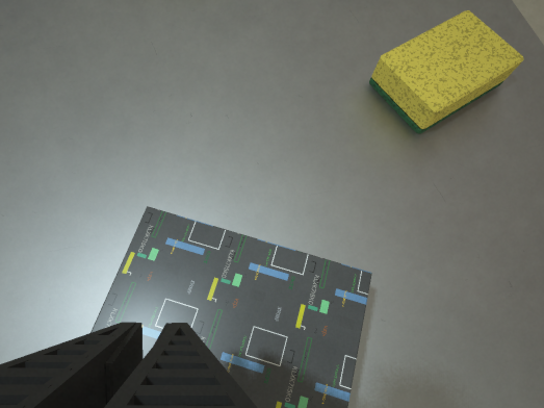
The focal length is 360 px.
planar end effector move to the spot at pixel 106,235	left: 7.7 centimeters, up: 0.8 centimeters
the box at 252,320 distance from fingertips	10.1 centimeters
jaw tip to the sponge at 443,70 distance	31.2 centimeters
the spot at pixel 167,133 vertical offset from gripper line, gripper frame	up: 8.9 centimeters
left-right and up-down from the tool axis to the spot at pixel 480,92	right: 22.9 centimeters, up: 12.5 centimeters
the spot at pixel 167,133 approach depth from fingertips	20.8 centimeters
